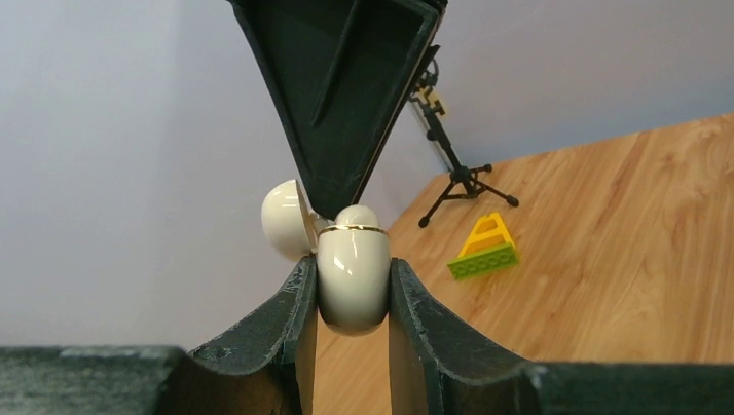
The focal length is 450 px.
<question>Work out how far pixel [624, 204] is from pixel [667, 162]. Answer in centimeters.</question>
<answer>Looks like 9.9 cm.</answer>
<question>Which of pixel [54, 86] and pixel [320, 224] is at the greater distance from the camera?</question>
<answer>Pixel [54, 86] is the farther one.</answer>
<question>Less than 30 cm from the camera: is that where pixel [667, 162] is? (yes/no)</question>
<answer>No</answer>
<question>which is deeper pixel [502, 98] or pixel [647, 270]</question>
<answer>Pixel [502, 98], by depth.</answer>
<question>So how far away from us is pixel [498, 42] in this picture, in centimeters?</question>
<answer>Depth: 83.6 cm.</answer>
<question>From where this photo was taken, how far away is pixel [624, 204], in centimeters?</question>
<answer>I'd say 59.0 cm.</answer>
